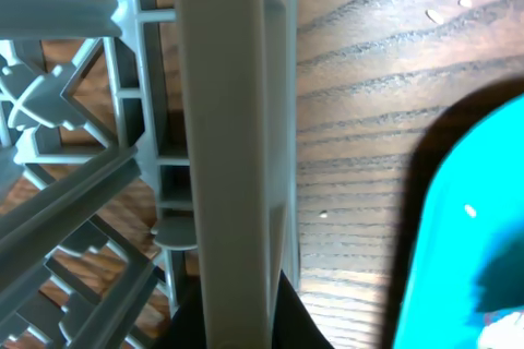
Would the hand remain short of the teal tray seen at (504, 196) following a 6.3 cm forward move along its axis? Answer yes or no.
No

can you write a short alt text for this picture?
a close-up of a grey slotted rack on a wood-grain table, with part of a bright turquoise object at the right.

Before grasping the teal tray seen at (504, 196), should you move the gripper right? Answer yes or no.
Yes

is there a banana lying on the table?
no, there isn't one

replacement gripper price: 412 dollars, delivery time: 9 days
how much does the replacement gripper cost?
the replacement gripper costs 412 dollars.

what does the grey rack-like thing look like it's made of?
plastic, by the look of it

